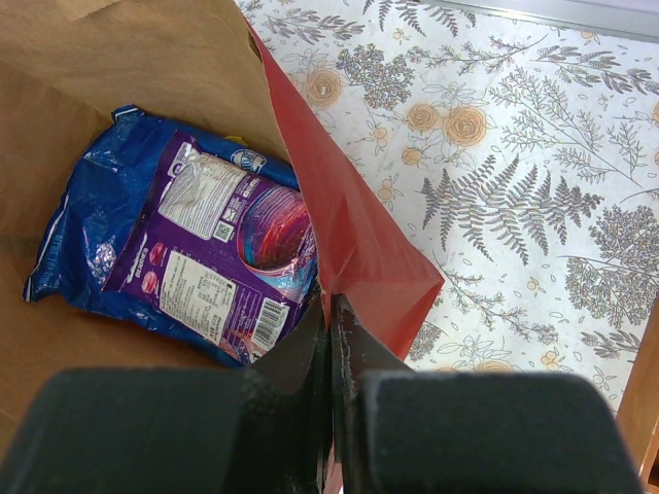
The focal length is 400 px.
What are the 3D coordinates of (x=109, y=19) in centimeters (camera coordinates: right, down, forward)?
(-11.7, -12.2, 20.9)

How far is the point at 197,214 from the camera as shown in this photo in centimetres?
28.1

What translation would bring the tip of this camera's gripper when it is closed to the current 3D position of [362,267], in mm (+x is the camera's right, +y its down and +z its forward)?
(13, -12, 19)

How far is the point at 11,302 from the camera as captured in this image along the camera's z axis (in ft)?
0.91

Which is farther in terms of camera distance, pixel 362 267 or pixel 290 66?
pixel 290 66

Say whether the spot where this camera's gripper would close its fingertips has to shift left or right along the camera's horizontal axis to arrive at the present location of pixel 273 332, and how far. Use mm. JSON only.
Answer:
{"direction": "left", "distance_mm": 39}

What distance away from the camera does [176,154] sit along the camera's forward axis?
297mm

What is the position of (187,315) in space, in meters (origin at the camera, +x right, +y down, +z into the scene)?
(-0.103, 0.045, 0.286)

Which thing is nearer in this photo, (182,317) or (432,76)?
(182,317)

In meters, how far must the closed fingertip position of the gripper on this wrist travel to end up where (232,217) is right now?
0.15

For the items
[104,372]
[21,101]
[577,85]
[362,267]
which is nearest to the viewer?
[104,372]

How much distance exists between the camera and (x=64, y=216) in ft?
1.00

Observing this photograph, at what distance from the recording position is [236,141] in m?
0.31

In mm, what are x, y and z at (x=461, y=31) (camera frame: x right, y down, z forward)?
(125, -215, 389)

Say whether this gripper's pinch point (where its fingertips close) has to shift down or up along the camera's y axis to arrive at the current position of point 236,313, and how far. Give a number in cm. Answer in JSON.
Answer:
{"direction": "down", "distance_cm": 2.3}

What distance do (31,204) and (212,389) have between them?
343 mm

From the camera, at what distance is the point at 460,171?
377mm

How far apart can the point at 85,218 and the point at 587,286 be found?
0.42 meters

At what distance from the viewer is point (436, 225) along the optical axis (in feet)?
1.23

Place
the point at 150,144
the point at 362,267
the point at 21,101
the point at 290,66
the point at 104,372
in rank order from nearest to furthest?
1. the point at 104,372
2. the point at 362,267
3. the point at 21,101
4. the point at 150,144
5. the point at 290,66

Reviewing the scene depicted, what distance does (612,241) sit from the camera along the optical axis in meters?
0.35

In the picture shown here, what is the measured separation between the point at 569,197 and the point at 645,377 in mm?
159

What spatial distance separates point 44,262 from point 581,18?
0.51 metres

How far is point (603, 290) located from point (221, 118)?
13.74 inches

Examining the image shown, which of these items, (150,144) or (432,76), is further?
(432,76)

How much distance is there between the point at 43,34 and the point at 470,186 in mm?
332

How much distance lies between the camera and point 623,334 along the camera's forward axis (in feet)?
1.12
